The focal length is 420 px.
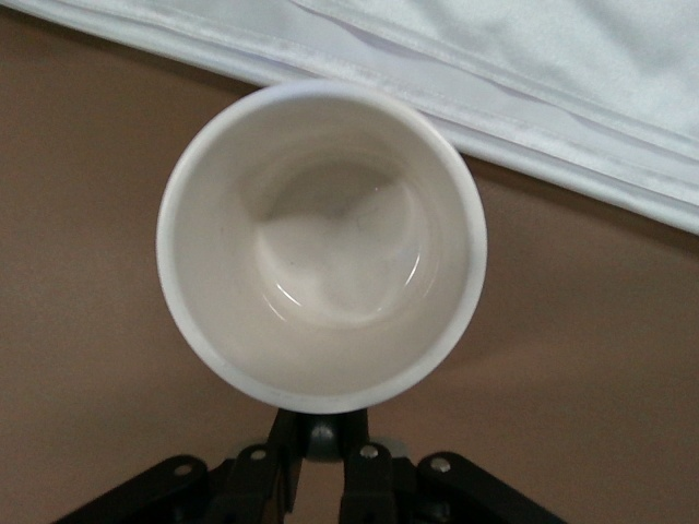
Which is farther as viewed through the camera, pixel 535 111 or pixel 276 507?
pixel 535 111

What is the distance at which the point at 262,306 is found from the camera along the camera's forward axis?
0.569 ft

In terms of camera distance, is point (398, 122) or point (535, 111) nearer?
point (398, 122)

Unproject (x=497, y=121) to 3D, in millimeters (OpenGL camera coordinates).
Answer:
(65, 63, -187)

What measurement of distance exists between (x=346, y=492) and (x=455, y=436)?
0.380ft

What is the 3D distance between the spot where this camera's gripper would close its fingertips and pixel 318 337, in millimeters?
31

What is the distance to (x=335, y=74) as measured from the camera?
18.4 centimetres

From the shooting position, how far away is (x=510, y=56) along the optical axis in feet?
0.610

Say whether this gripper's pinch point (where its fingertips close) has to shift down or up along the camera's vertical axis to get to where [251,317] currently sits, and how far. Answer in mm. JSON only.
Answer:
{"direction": "up", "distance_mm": 40}

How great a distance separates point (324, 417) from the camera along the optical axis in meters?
0.144

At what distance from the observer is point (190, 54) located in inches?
7.29

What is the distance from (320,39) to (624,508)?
247 mm

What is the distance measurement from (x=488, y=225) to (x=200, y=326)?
5.22 inches

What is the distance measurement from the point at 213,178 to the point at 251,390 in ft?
0.224

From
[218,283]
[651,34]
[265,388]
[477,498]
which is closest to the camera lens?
[477,498]

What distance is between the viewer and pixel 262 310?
0.561 ft

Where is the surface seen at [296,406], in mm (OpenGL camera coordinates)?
(-16, -41, -120)

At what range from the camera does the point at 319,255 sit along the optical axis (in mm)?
188

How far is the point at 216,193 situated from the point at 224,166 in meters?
0.011

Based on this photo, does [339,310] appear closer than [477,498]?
No

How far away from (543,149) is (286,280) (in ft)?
0.421

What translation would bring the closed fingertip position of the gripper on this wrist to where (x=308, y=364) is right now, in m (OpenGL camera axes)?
(-0.004, 0.025, 0.017)

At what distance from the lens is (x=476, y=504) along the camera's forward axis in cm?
9.4

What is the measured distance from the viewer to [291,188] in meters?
0.181

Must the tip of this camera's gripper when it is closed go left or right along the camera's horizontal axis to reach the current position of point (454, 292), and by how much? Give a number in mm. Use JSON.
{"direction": "right", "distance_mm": 43}

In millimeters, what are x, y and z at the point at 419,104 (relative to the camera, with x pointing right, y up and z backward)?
(30, 71, -186)

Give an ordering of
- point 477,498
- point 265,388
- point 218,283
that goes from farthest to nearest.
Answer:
point 218,283 > point 265,388 > point 477,498
